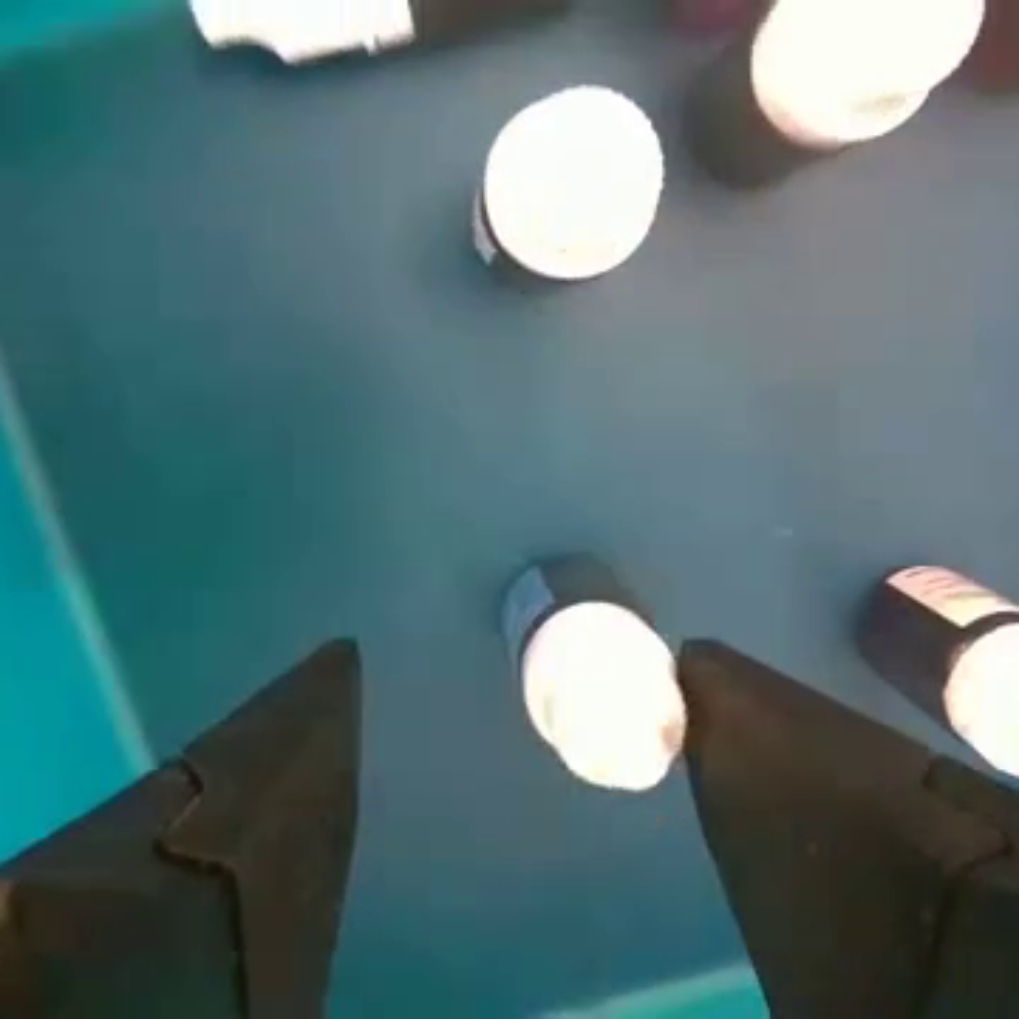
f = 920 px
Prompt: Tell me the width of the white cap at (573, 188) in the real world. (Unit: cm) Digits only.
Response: 1.7

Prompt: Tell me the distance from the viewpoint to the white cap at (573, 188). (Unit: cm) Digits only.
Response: 8.8

